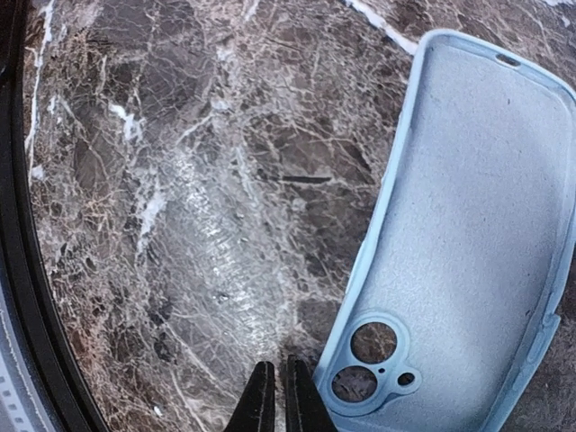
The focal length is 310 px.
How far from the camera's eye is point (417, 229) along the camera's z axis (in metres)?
0.095

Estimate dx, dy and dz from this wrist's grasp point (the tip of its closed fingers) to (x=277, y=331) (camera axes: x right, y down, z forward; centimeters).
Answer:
(-0.1, -1.1, 1.2)

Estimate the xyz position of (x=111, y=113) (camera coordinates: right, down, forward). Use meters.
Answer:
(-0.082, -0.050, 0.130)

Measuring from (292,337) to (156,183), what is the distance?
81 mm

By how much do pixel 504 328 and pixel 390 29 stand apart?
0.124 meters

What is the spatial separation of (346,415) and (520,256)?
8.5 centimetres

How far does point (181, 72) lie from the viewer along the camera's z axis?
0.123 m

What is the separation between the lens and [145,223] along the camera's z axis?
0.120 meters

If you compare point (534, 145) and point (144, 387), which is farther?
point (144, 387)

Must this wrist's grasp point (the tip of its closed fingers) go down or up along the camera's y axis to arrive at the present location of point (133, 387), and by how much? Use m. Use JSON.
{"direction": "down", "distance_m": 0.027}

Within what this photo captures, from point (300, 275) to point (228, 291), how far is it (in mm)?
27

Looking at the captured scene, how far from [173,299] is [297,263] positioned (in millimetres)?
52

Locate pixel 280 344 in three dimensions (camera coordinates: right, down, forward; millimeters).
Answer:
(0, 46, 105)

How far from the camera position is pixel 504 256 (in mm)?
88

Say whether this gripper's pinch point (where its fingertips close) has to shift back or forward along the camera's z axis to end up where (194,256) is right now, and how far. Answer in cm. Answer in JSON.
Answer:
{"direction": "forward", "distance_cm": 2.1}

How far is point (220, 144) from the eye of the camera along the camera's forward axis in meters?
0.116

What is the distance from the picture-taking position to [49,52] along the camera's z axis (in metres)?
0.151

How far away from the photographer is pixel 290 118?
0.362 ft

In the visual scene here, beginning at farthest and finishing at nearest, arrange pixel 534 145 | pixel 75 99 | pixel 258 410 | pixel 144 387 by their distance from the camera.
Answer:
pixel 75 99 > pixel 144 387 > pixel 534 145 > pixel 258 410

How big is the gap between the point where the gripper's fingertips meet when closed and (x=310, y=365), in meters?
0.014

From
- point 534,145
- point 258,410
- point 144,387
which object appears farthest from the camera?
point 144,387

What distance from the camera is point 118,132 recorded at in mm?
128

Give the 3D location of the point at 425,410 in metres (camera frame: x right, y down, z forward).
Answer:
(0.054, 0.072, 0.090)

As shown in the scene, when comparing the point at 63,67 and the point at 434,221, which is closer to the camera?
the point at 434,221

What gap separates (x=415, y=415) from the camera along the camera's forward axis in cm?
9.1

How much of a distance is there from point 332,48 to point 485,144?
69 mm

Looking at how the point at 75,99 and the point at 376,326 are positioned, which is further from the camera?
the point at 75,99
